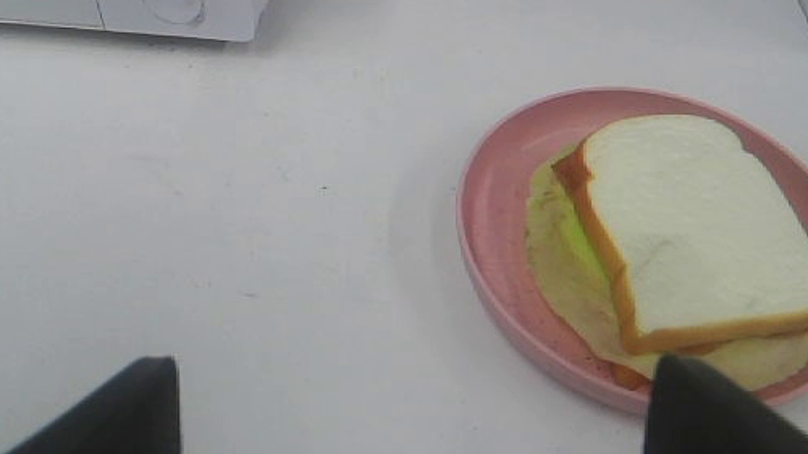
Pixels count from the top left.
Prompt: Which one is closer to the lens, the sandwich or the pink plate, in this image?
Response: The sandwich is closer.

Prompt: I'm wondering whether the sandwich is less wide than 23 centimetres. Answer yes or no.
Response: yes

